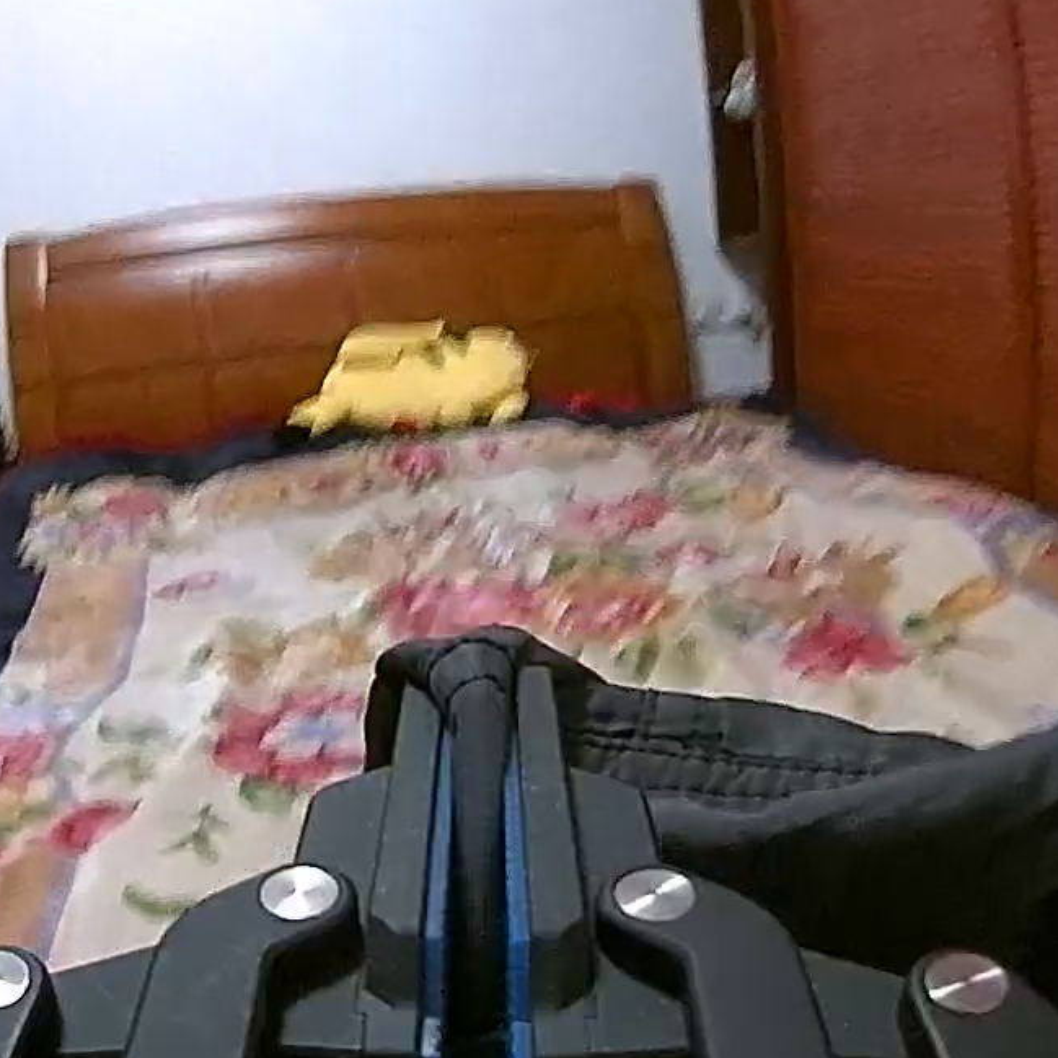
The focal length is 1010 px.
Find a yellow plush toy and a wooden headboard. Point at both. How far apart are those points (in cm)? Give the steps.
Yellow plush toy: pixel (409, 375), depth ≈ 184.2 cm
Wooden headboard: pixel (193, 323), depth ≈ 190.8 cm
Gap in the image plane ≈ 44.7 cm
Depth gap = 190.8 - 184.2 = 6.6 cm
Straight-line distance = √(gap in the image plane² + depth gap²) = √(44.7² + 6.6²) = 45.2 cm
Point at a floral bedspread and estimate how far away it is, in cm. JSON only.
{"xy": [183, 683], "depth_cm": 94.7}
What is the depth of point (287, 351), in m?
1.940
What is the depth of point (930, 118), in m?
1.394
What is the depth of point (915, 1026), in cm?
6.3
